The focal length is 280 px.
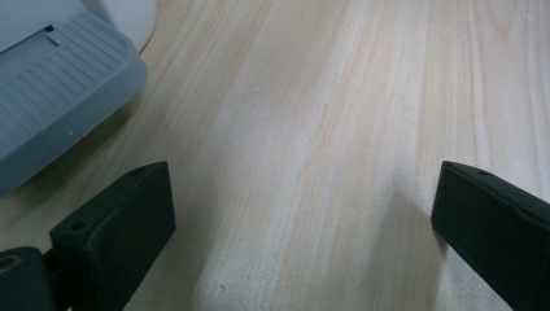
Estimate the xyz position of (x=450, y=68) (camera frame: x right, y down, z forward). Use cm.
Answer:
(8.4, -4.1, 13.2)

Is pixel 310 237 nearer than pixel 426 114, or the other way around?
pixel 310 237

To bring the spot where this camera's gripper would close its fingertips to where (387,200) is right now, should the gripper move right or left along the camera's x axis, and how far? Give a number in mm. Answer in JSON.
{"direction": "right", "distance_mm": 31}

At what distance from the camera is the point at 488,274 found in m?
0.069

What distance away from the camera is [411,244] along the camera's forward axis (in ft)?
0.312

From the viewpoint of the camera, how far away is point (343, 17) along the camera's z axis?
0.149 meters

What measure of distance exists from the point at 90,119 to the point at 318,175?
0.258 feet

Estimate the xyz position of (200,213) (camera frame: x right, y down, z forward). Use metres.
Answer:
(-0.026, 0.021, 0.100)

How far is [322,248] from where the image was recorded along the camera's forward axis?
9.5cm

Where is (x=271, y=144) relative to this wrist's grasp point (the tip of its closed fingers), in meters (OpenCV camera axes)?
(-0.011, -0.011, 0.001)

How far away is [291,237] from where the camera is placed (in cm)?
9.6

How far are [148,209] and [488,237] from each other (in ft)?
0.280

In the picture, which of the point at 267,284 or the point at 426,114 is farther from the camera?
the point at 426,114

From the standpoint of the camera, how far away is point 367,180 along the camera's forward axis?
106 millimetres

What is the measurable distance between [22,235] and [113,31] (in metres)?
0.077

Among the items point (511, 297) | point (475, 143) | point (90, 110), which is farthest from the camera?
point (475, 143)

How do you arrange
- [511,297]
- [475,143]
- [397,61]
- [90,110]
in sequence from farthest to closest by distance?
[397,61]
[475,143]
[90,110]
[511,297]

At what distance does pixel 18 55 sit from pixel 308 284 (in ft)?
0.406

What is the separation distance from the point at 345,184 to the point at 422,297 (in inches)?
1.69

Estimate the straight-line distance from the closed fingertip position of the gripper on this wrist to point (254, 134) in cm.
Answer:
2.4

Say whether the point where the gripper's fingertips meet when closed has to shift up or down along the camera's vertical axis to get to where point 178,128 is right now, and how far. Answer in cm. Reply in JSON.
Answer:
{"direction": "up", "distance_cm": 1.7}

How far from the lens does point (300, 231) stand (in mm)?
97

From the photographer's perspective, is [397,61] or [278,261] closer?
[278,261]

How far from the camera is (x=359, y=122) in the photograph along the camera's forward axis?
0.387 feet

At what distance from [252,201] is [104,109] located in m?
0.057

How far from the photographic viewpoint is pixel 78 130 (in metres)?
0.085

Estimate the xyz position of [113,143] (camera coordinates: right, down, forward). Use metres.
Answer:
(-0.065, -0.005, 0.113)
